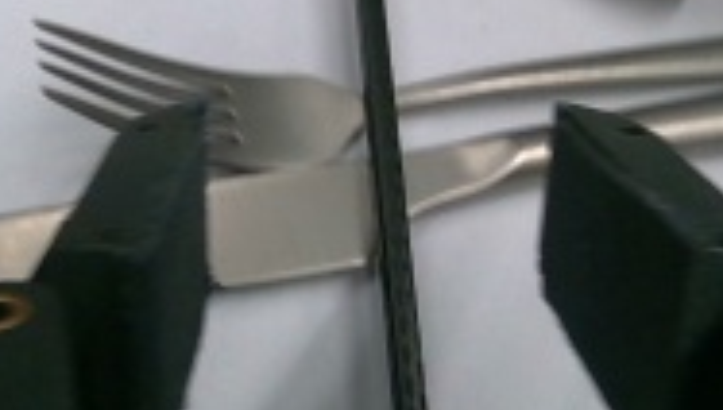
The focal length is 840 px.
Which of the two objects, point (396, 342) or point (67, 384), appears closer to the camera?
point (67, 384)

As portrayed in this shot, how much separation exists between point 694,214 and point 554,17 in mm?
120

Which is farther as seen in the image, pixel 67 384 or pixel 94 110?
pixel 94 110

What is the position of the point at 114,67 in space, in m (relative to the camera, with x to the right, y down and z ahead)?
(-0.043, -0.024, 0.141)

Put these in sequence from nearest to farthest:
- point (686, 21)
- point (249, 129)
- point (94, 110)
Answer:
point (94, 110), point (249, 129), point (686, 21)

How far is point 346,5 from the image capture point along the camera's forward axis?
18.0 cm

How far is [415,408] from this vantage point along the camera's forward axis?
5.19 inches

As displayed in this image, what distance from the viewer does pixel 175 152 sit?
89 millimetres

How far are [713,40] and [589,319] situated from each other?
0.388 ft

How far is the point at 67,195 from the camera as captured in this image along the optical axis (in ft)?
0.477

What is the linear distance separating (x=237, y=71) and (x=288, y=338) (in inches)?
2.15

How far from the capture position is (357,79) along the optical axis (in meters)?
0.170

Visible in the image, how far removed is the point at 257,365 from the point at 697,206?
0.077 metres

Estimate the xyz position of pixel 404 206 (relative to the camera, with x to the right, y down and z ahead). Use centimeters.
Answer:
(0.7, 0.0, 14.9)

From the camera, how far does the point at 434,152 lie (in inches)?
6.20

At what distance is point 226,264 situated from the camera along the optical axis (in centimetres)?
13.9

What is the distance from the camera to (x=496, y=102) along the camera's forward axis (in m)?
0.171

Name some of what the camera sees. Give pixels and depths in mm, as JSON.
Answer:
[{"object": "fork", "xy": [260, 106], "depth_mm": 158}, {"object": "black chopstick", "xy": [384, 234], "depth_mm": 147}, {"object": "knife", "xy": [268, 226], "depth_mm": 144}]
